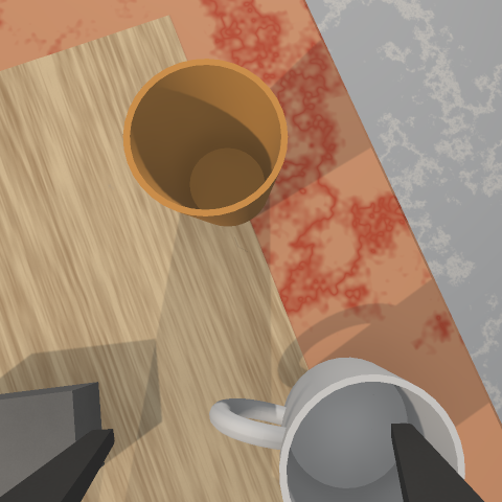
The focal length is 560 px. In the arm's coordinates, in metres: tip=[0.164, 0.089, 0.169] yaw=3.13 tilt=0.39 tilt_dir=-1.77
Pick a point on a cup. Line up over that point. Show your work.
Cup: pixel (206, 140)
Going straight down, the gripper lands at: (271, 367)
Offset right in the picture ≈ -0.037 m
Offset up in the picture ≈ 0.134 m
Picture right, in the arm's axes = (cos(yaw), sin(yaw)) = (cos(3.13), sin(3.13)) = (-1.000, 0.012)
Picture up, in the arm's axes = (-sin(yaw), cos(yaw)) = (-0.012, -1.000)
Move = offset right × picture right + offset up × picture up = -0.037 × (-1.000, 0.012) + 0.134 × (-0.012, -1.000) = (0.035, -0.134) m
New position = tip + move = (0.164, 0.089) + (0.035, -0.134) = (0.199, -0.045) m
Distance to move = √(0.035² + (-0.134)²) = 0.138 m
Lined up before the move (within 0.02 m)? 0.138 ≥ 0.02, so no
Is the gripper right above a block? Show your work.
Block: pixel (6, 438)
Going straight down, the gripper lands at: (271, 367)
Offset right in the picture ≈ -0.133 m
Offset up in the picture ≈ -0.029 m
Picture right, in the arm's axes = (cos(yaw), sin(yaw)) = (cos(3.13), sin(3.13)) = (-1.000, 0.012)
Picture up, in the arm's axes = (-sin(yaw), cos(yaw)) = (-0.012, -1.000)
Move = offset right × picture right + offset up × picture up = -0.133 × (-1.000, 0.012) + (-0.029) × (-0.012, -1.000) = (0.133, 0.027) m
New position = tip + move = (0.164, 0.089) + (0.133, 0.027) = (0.297, 0.116) m
Distance to move = √(0.133² + 0.027²) = 0.136 m
Lined up (within 0.02 m)? 0.136 ≥ 0.02, so no
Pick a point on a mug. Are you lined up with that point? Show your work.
Mug: pixel (341, 431)
Going straight down, the gripper lands at: (271, 367)
Offset right in the picture ≈ 0.040 m
Offset up in the picture ≈ -0.038 m
Picture right, in the arm's axes = (cos(yaw), sin(yaw)) = (cos(3.13), sin(3.13)) = (-1.000, 0.012)
Picture up, in the arm's axes = (-sin(yaw), cos(yaw)) = (-0.012, -1.000)
Move = offset right × picture right + offset up × picture up = 0.040 × (-1.000, 0.012) + (-0.038) × (-0.012, -1.000) = (-0.040, 0.038) m
New position = tip + move = (0.164, 0.089) + (-0.040, 0.038) = (0.124, 0.127) m
Distance to move = √((-0.040)² + 0.038²) = 0.055 m
Lined up (within 0.02 m)? 0.055 ≥ 0.02, so no
